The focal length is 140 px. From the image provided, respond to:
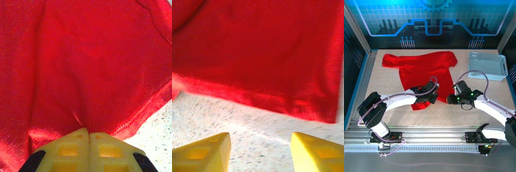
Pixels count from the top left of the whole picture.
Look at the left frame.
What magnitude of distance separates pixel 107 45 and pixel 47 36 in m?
0.07

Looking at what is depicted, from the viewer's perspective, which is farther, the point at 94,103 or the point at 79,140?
the point at 94,103

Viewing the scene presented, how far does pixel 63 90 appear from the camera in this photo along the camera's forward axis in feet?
0.47

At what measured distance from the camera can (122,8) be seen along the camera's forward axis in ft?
0.55

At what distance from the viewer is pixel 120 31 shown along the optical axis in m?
0.16

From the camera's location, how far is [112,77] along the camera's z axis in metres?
0.15

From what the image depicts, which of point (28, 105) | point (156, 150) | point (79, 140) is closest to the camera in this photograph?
point (79, 140)

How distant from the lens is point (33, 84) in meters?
0.14

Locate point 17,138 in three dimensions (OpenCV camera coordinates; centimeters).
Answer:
(-6.3, 4.8, 12.7)

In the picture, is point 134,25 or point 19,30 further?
point 134,25

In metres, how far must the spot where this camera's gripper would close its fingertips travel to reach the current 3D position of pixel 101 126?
0.04

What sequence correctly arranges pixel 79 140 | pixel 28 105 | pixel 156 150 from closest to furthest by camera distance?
pixel 79 140
pixel 28 105
pixel 156 150

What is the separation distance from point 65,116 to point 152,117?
10.3 centimetres

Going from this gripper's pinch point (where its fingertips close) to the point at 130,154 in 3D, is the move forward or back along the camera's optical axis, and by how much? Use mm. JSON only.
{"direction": "back", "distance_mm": 30}

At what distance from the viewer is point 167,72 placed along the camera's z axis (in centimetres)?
16.2

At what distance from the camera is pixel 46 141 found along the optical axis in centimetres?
13.0

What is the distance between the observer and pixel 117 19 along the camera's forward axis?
0.540 ft

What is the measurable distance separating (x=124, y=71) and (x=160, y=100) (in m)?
0.05

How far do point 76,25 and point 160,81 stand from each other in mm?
115

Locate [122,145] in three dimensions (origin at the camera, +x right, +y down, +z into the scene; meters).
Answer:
(0.018, 0.030, 0.070)

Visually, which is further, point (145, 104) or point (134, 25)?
point (134, 25)

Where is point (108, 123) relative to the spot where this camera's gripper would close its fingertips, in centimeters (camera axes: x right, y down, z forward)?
(1.9, 0.1, 3.7)

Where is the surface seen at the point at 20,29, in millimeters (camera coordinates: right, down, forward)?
(-69, -60, 147)

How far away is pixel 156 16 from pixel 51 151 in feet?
0.61

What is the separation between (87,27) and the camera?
15.9 cm

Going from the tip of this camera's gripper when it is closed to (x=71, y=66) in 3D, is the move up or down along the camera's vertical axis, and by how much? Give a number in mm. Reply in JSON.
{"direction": "up", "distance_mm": 55}

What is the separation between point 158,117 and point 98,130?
0.09m
